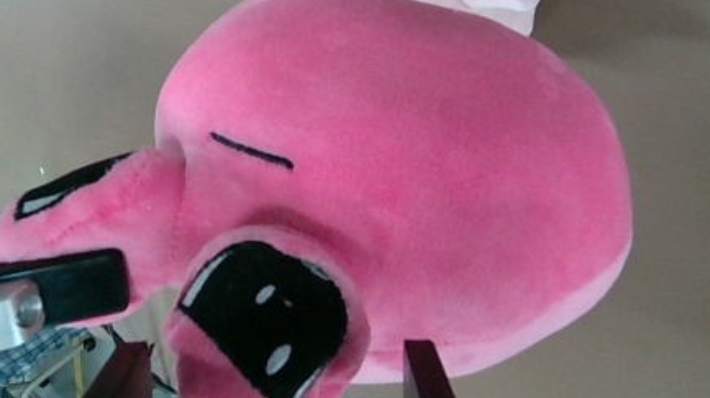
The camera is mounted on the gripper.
Tell me the end-effector-frame translation to the pink toy seen at (376,172).
(A) left by 1.0 inches, down by 2.0 inches and forward by 0.0 inches
(B) right by 1.0 inches, down by 2.0 inches and forward by 0.0 inches
(C) left by 1.0 inches, up by 2.0 inches and forward by 0.0 inches
(D) right by 1.0 inches, up by 2.0 inches and forward by 0.0 inches
Answer:
(D)
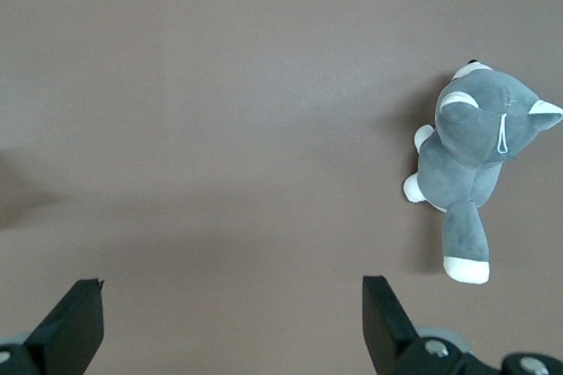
Tell me the end-effector-frame translation to the grey-and-white plush dog seen at (489,117).
(A) left by 10.6 inches, down by 1.1 inches and forward by 13.1 inches
(B) right by 10.6 inches, up by 1.1 inches and forward by 13.1 inches
(C) left by 10.6 inches, up by 1.1 inches and forward by 13.1 inches
(D) right by 10.6 inches, down by 1.1 inches and forward by 13.1 inches
Answer:
(B)
